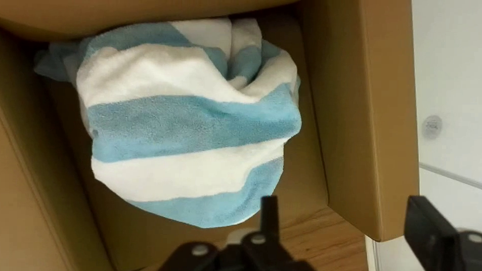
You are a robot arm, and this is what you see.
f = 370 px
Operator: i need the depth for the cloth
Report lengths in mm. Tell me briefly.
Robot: Around 565 mm.
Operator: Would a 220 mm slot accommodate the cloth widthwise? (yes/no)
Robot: no
